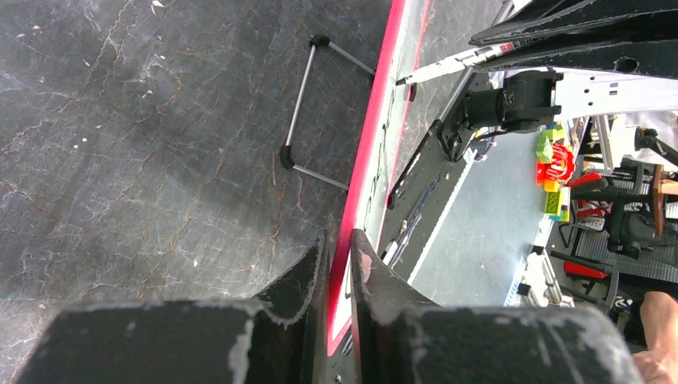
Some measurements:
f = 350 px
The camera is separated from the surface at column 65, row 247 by 251 mm.
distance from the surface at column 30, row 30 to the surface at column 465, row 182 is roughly 594 mm
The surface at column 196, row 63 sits 304 mm from the camera.
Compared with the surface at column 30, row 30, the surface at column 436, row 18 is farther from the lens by 315 mm.
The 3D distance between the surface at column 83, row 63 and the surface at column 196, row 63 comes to 83 mm.
